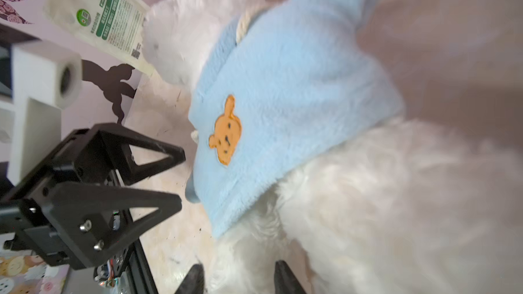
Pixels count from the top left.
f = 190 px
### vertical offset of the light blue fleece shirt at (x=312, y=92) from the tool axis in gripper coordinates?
It's 0.075 meters up in the gripper's frame.

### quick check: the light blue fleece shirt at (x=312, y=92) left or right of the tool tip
My answer: right.

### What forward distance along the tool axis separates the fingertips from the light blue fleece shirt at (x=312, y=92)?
Roughly 0.021 meters ahead of the tips.

